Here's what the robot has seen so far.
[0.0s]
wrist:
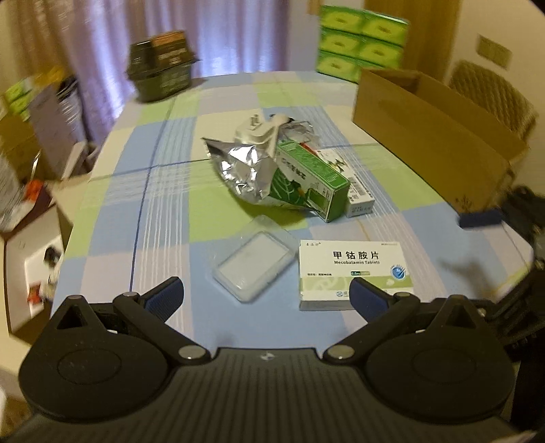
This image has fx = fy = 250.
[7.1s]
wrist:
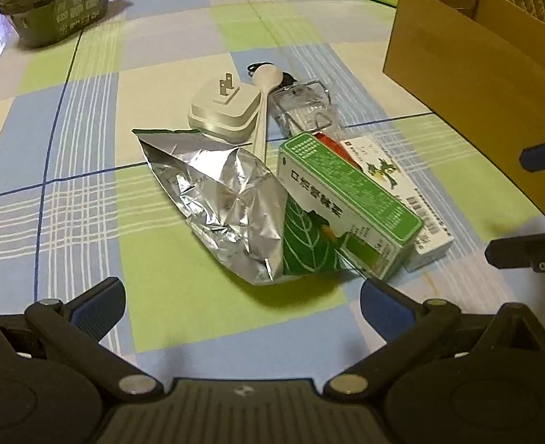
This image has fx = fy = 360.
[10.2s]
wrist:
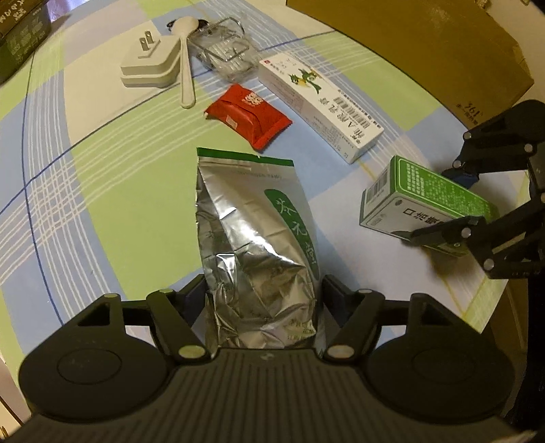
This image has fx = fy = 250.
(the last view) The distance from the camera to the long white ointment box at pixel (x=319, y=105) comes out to 19.3 cm.
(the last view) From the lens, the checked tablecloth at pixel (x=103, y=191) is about 18.3 cm away.
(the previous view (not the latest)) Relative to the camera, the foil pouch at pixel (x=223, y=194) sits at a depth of 24.3 cm.
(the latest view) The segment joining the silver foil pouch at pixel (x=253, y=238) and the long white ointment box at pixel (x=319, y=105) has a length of 13.4 cm.
